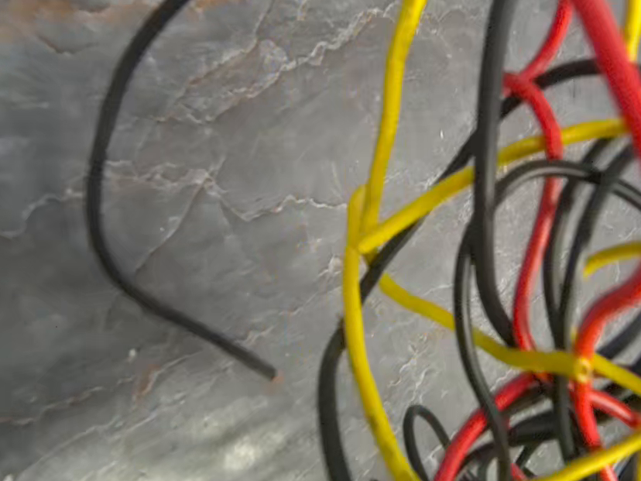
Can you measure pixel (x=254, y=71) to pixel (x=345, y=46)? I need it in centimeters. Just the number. 4.3
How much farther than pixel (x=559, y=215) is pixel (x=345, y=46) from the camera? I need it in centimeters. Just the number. 10.0
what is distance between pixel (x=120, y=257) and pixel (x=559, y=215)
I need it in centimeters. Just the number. 10.9
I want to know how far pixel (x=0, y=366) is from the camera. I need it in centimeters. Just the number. 13.1
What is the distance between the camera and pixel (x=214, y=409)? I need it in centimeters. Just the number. 16.1
